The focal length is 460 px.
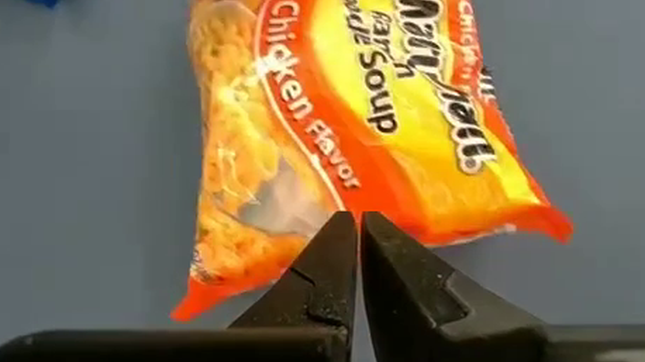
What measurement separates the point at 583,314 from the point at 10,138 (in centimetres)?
25.8

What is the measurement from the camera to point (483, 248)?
0.16 meters

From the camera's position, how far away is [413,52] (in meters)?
0.14

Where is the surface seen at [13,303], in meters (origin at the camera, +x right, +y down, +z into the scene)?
(-0.135, 0.053, 0.201)

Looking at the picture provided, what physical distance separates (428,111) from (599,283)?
0.256 feet

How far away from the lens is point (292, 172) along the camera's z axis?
5.59 inches

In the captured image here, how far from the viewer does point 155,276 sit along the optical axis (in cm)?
18.6

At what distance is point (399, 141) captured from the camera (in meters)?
0.13

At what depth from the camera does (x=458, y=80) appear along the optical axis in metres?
0.14

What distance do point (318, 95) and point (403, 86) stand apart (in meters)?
0.03

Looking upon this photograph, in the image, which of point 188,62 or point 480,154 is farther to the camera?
point 188,62

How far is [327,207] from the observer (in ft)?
0.45

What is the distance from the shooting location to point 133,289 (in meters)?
0.19

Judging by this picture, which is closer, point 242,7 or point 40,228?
point 242,7

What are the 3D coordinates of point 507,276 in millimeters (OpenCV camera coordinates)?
(62, 32, 154)

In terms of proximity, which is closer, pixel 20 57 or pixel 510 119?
pixel 510 119

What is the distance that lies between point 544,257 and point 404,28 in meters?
0.09

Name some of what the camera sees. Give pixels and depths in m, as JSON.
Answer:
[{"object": "orange-yellow packet", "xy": [299, 210], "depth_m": 0.141}]
